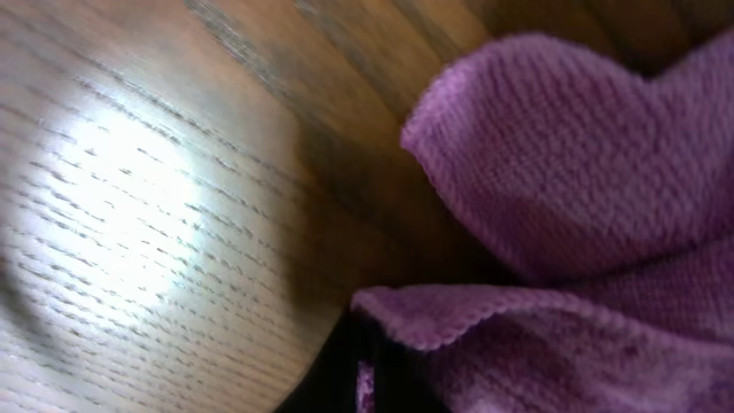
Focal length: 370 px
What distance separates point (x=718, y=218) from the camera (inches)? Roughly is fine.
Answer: It's 3 inches away.
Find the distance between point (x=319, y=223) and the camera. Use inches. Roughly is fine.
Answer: 3 inches or so.
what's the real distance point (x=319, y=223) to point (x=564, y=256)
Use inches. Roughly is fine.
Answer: 2 inches
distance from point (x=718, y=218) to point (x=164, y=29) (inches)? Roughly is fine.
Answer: About 5 inches, straight-line.
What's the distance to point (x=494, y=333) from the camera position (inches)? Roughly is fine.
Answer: Roughly 4 inches from the viewpoint.
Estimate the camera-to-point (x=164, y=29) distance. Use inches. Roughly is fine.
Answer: That's 3 inches.
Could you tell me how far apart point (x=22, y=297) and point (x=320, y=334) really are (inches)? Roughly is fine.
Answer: The distance is about 3 inches.
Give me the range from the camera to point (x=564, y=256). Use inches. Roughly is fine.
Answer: The camera is 3 inches from point (x=564, y=256).
